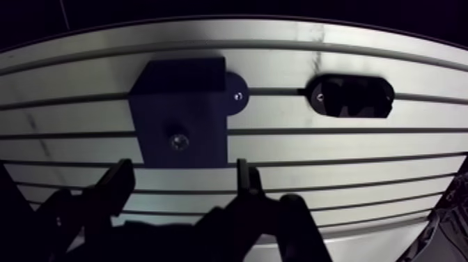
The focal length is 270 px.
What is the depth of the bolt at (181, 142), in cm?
21.3
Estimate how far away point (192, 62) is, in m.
0.235
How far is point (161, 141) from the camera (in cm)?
21.3
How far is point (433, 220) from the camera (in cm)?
43.5
